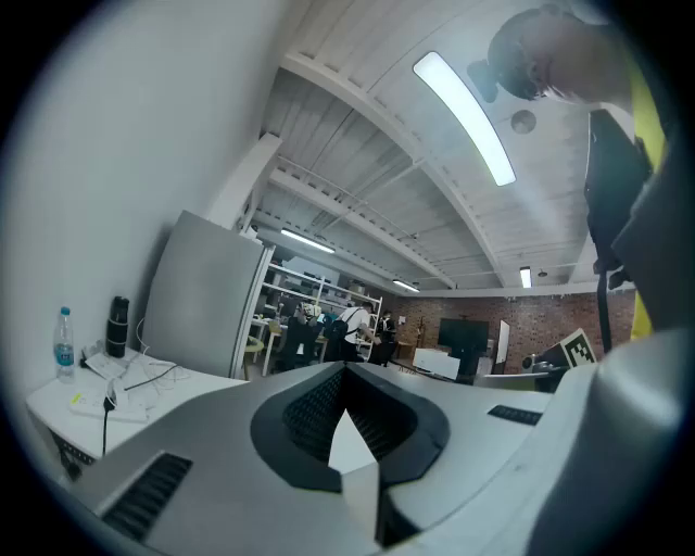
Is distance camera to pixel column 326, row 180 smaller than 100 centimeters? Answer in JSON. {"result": false}
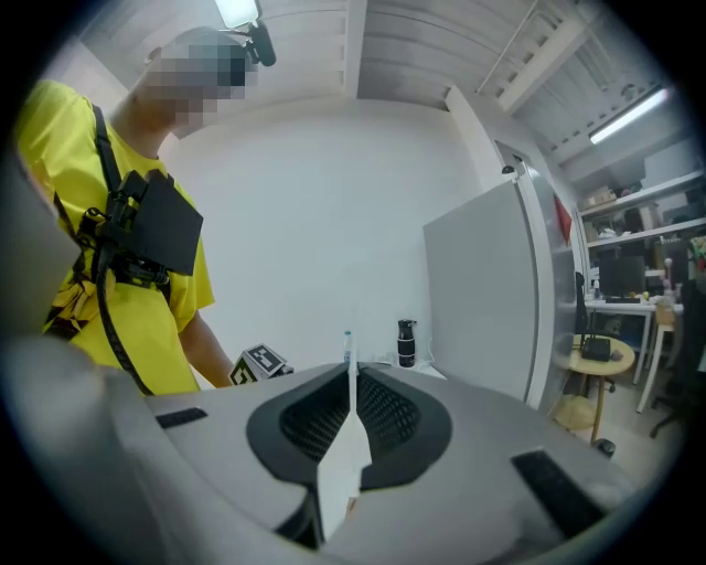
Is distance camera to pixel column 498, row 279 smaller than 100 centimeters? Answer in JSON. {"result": true}
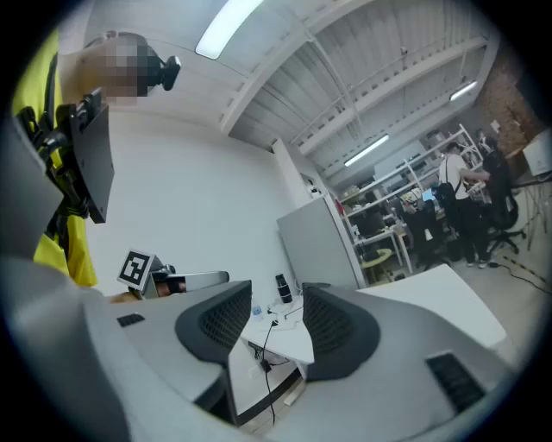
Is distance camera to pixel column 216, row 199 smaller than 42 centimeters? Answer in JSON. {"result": false}
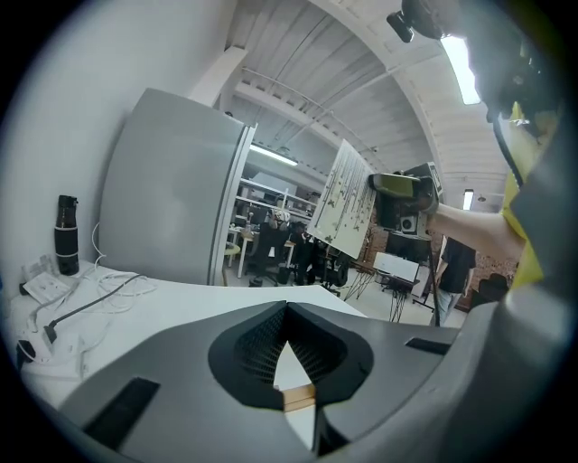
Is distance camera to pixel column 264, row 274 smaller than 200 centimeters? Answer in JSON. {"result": false}
